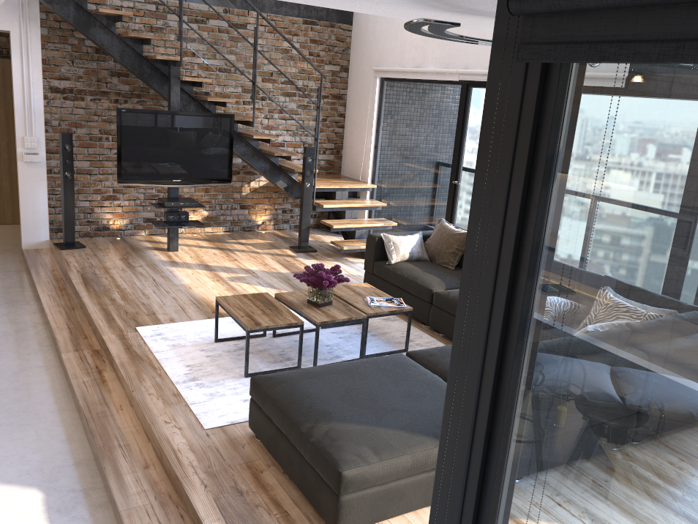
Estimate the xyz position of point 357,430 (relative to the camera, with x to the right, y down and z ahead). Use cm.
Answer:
(4, 77, 294)

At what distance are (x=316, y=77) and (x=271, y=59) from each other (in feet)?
4.73

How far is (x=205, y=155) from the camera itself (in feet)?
22.6

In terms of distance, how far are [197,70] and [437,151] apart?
9.65 ft

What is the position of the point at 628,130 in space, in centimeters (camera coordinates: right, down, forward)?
(45, -21, 105)

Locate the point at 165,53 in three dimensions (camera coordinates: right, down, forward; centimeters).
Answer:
(-206, -234, 732)

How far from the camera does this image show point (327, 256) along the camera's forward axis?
746cm

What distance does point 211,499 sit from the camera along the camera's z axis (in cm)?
297

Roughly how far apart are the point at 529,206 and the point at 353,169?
7445 mm

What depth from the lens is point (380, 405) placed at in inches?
126

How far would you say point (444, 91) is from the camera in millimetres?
7002

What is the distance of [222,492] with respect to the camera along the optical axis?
3026 millimetres

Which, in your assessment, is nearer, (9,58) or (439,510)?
(439,510)

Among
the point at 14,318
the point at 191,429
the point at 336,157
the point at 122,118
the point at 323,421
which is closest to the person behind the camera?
the point at 323,421

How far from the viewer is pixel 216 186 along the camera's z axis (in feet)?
26.3

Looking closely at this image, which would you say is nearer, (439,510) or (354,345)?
(439,510)

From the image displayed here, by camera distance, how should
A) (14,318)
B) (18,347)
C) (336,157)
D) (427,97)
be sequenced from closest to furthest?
(18,347) → (14,318) → (427,97) → (336,157)

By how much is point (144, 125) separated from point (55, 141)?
122 centimetres

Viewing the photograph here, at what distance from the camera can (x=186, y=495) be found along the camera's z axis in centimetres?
300

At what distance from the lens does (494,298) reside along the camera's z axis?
1295mm

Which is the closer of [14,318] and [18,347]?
[18,347]

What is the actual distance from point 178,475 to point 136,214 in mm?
5039

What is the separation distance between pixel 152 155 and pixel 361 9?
5.43m
